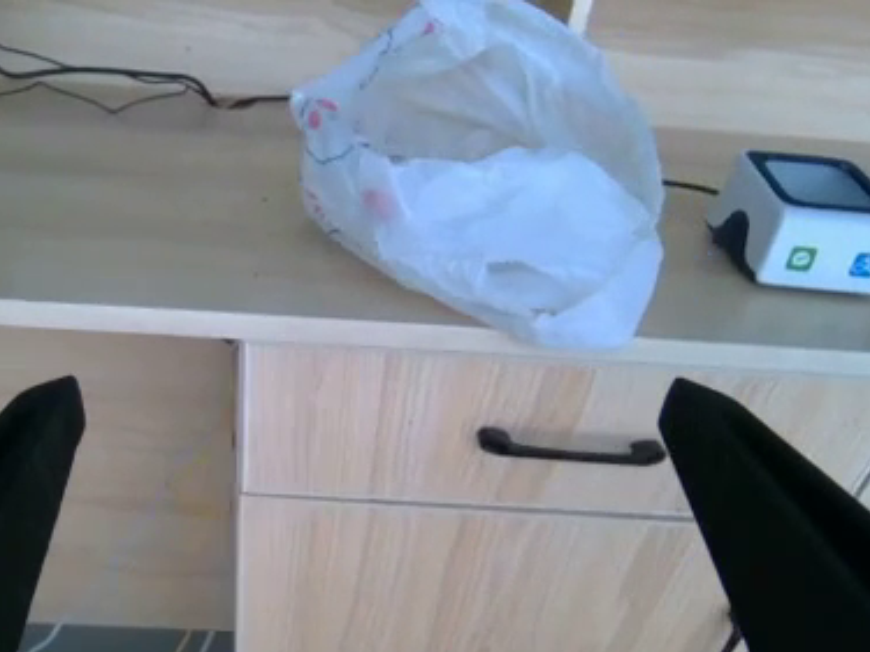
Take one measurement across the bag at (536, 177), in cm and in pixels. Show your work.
Real size ≈ 23.7 cm
Endpoints: (324, 77), (657, 235)
Apparent size = √((657 − 324)² + (235 − 77)²) = 369 px
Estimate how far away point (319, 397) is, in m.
0.51
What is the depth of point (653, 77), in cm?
83.6
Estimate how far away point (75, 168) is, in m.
0.64
